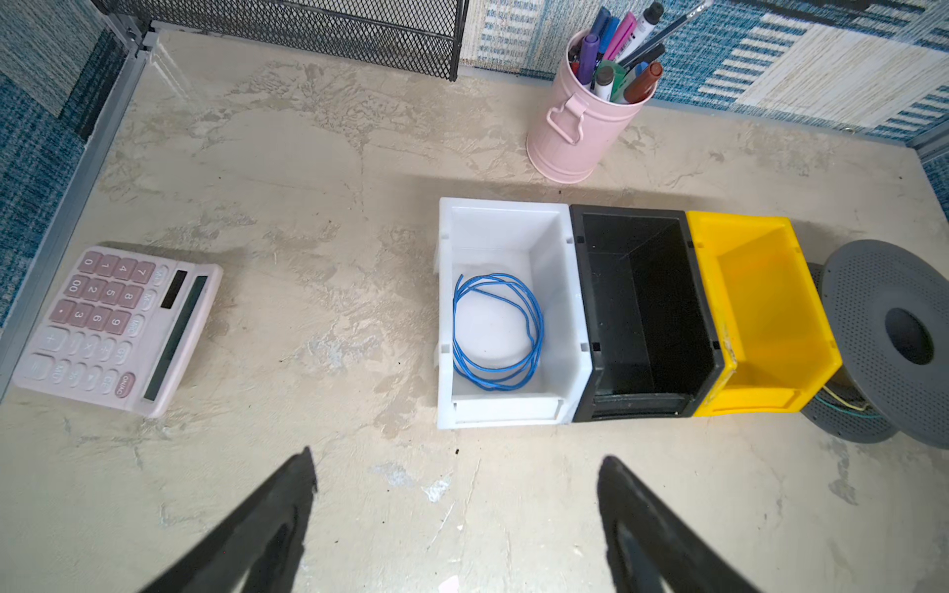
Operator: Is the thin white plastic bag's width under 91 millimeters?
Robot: I can't answer that: there isn't a thin white plastic bag in the photo.
